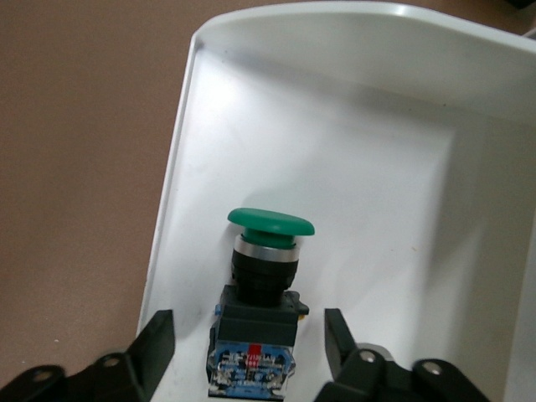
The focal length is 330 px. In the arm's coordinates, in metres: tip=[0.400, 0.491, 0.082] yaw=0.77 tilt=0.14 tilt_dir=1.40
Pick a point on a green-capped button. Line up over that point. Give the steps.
Green-capped button: at (259, 284)
Going straight down, the gripper lands at: (248, 320)
Error right in the picture ~ 0.003 m
Error up in the picture ~ 0.028 m
Picture right, in the arm's axes = (cos(yaw), sin(yaw)) = (cos(0.77), sin(0.77)) = (0.718, 0.696)
Picture up, in the arm's axes = (-sin(yaw), cos(yaw)) = (-0.696, 0.718)
Move = error right * picture right + error up * picture up = 0.003 * (0.718, 0.696) + 0.028 * (-0.696, 0.718) = (-0.017, 0.022) m
New position = tip + move = (0.400, 0.491) + (-0.017, 0.022) = (0.383, 0.513) m
Length of the move = sqrt((-0.017)**2 + 0.022**2) = 0.028 m
Lined up before the move (within 0.02 m)? 0.028 >= 0.02, so no
